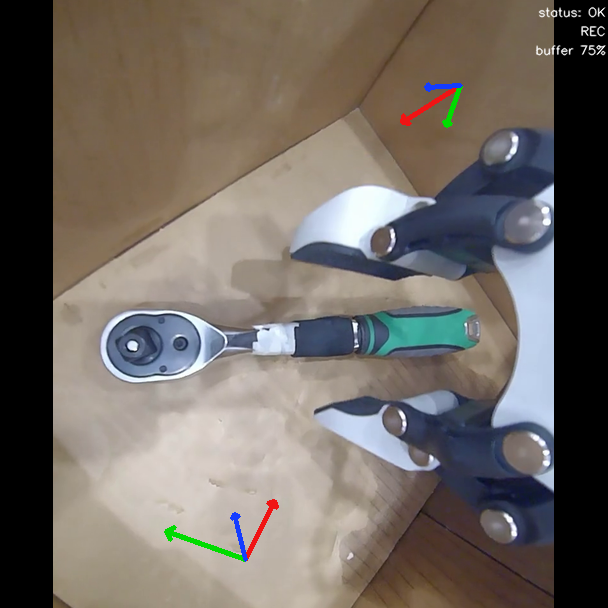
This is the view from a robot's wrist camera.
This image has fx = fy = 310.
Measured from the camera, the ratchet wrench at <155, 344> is 5 inches away.
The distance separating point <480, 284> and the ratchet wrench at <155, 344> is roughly 9 inches.
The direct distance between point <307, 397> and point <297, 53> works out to 6 inches.
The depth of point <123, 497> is 5 inches.
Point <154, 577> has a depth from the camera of 5 inches.
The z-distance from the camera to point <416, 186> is 8 inches.
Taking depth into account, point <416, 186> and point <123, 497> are 10 inches apart.
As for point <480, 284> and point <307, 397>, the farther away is point <480, 284>.
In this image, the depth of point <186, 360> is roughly 5 inches.
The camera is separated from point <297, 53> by 4 inches.
